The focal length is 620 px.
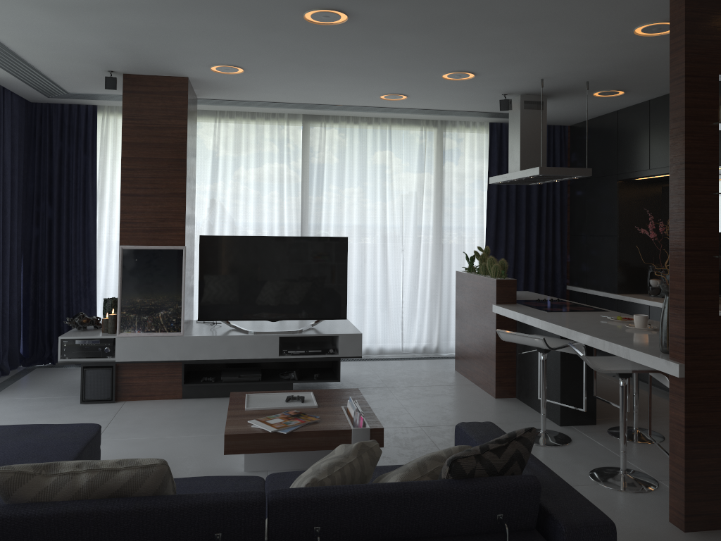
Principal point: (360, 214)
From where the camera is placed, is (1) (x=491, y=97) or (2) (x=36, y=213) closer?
(1) (x=491, y=97)

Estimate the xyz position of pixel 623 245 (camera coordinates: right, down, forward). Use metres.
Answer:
(2.55, 0.30, 6.03)

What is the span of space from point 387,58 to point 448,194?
2.74m

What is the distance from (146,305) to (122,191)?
2.99 ft

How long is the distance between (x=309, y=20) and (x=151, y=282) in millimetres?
2478

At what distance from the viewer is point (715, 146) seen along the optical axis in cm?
289

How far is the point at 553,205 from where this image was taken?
704cm

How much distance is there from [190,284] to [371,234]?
82.8 inches

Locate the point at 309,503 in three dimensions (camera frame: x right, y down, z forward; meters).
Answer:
(-0.14, 0.81, 1.75)

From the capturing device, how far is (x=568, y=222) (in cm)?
699

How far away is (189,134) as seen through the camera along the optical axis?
513 centimetres

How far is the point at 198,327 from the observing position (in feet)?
17.3

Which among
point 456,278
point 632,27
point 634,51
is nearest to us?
point 632,27

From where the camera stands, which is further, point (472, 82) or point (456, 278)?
point (456, 278)

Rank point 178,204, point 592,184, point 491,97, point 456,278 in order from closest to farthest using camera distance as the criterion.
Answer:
point 178,204, point 491,97, point 456,278, point 592,184

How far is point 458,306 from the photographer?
5.98 meters

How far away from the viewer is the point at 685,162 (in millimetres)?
2858

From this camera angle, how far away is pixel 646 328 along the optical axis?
3.77m

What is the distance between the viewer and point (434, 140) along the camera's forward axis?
22.5 ft

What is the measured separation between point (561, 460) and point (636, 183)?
332 cm

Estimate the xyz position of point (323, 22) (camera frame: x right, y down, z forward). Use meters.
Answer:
(-0.21, -1.11, 3.61)

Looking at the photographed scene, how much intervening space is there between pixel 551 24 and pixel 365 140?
3257 mm

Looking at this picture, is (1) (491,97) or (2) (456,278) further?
(2) (456,278)
